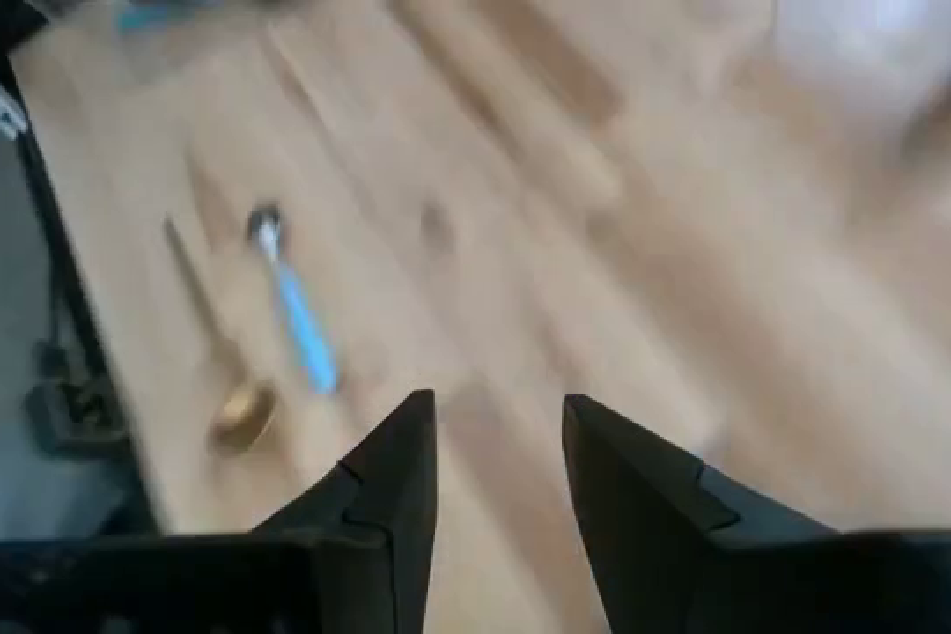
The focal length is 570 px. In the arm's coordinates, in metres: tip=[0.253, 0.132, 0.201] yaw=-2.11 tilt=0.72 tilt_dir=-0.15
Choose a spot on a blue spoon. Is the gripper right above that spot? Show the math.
Blue spoon: pixel (293, 317)
Spot straight below the gripper: (608, 460)
Offset right in the picture: about -0.201 m
Offset up in the picture: about 0.096 m
Picture right, in the arm's axes = (cos(yaw), sin(yaw)) = (cos(-2.11), sin(-2.11)) = (-0.513, -0.858)
Picture up, in the arm's axes = (-sin(yaw), cos(yaw)) = (0.858, -0.513)
Move = offset right * picture right + offset up * picture up = -0.201 * (-0.513, -0.858) + 0.096 * (0.858, -0.513) = (0.185, 0.123) m
Goal = tip + move = (0.253, 0.132) + (0.185, 0.123) = (0.438, 0.255) m
Distance to move = sqrt(0.185^2 + 0.123^2) = 0.222 m
Lined up (within 0.02 m)? 0.222 >= 0.02, so no
